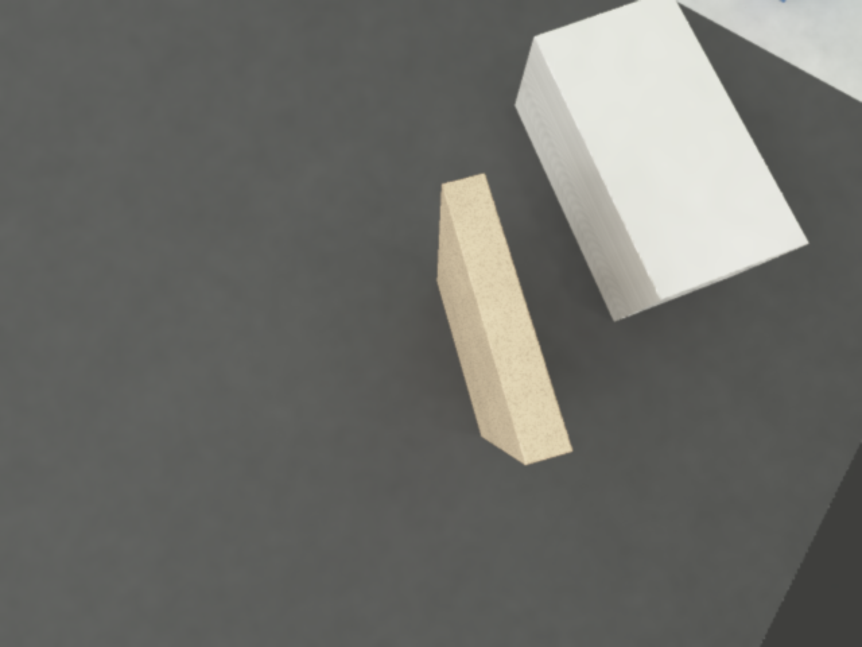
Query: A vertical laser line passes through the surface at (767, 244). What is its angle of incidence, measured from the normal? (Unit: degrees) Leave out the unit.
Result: 0
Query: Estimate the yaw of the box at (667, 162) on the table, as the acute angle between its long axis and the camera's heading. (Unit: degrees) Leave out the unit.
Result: 21
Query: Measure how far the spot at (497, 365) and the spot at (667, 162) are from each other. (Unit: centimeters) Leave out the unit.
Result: 24
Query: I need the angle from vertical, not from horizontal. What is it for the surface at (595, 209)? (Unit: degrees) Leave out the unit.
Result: 0
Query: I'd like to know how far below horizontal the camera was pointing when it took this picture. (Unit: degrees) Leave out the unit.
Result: 80
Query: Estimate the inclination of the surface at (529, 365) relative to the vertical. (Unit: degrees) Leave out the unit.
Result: 90
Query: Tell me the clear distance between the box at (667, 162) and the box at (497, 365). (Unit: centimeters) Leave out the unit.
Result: 11
